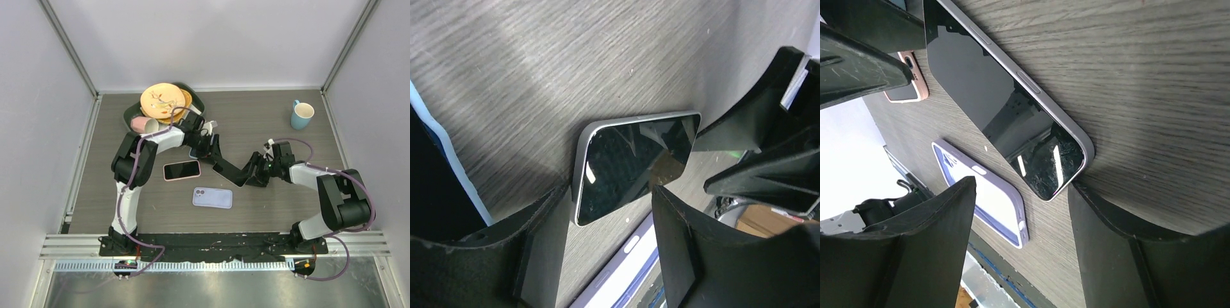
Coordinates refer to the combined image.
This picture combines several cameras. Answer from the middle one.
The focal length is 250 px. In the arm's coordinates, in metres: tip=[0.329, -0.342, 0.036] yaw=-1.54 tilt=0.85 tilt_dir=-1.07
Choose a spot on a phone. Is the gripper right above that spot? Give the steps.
Phone: pixel (634, 164)
Where the gripper would land: (598, 178)
Gap right in the picture ≈ 0.035 m
Gap up in the picture ≈ -0.005 m (measured parallel to the ground, though from here the point appears above the landing spot)
Picture right, in the arm's axes = (cos(yaw), sin(yaw)) = (cos(-1.54), sin(-1.54)) = (0.031, -1.000)
Picture up, in the arm's axes = (-sin(yaw), cos(yaw)) = (1.000, 0.031)
Move = gap right × picture right + gap up × picture up = 0.035 × (0.031, -1.000) + (-0.005) × (1.000, 0.031) = (-0.004, -0.035) m
Target = tip + move = (0.329, -0.342) + (-0.004, -0.035) = (0.325, -0.377) m
Length of the move = √((-0.004)² + (-0.035)²) = 0.035 m
Lined up (within 0.02 m)? 0.035 ≥ 0.02, so no
